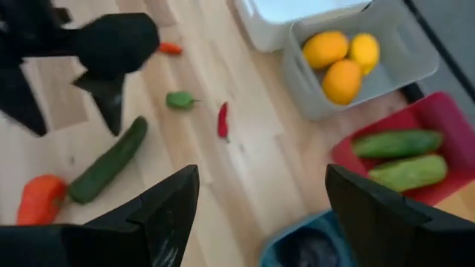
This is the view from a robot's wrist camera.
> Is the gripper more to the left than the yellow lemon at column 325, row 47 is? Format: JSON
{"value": true}
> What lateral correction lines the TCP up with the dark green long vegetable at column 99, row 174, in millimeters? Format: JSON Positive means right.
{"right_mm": -182}
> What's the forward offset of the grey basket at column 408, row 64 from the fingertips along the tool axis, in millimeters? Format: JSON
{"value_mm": 302}
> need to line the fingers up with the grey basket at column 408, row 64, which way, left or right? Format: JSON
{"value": "right"}
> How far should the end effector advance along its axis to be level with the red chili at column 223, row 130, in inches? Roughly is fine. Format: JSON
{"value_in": 9}
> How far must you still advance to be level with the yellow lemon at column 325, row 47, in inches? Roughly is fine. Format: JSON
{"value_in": 11}
